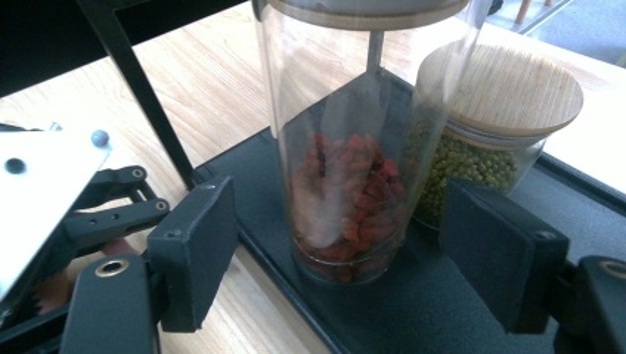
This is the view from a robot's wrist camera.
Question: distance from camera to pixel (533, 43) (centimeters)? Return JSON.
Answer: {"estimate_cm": 35.3}

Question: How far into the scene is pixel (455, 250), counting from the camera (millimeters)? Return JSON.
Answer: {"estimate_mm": 94}

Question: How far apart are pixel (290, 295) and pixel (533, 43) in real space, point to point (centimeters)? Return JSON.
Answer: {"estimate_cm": 38.0}

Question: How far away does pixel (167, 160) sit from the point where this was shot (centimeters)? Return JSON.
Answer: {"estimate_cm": 26.2}

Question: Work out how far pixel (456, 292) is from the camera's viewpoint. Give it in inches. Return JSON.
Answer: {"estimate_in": 6.7}

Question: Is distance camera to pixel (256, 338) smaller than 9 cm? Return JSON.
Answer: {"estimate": false}

